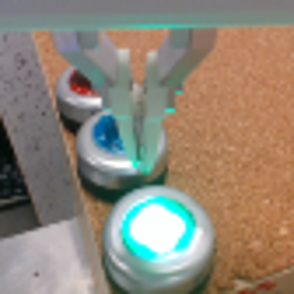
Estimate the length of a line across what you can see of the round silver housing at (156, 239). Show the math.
Real size ≈ 6.3 cm
Edge pixels: (103, 239), (211, 239)
Size in the image = 211 − 103 = 108 px
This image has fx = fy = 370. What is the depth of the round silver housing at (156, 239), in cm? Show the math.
Distance from the camera = focal length × real size ÷ size in the image = 370 × 6.3 ÷ 108 = 21.6 cm
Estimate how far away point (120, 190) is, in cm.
26.4
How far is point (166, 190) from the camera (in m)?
0.24
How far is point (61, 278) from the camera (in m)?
0.70
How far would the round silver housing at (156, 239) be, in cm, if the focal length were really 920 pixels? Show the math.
Distance from the camera = focal length × real size ÷ size in the image = 920 × 6.3 ÷ 108 = 53.7 cm
